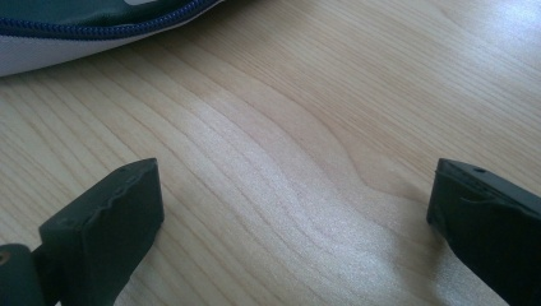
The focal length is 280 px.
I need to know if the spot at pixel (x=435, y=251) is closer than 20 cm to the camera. Yes
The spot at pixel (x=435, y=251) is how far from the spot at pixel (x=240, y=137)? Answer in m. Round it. 0.08 m
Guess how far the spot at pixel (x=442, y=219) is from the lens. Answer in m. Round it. 0.08 m
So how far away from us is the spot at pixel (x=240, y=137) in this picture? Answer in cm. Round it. 11 cm
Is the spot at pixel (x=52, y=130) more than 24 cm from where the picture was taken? No
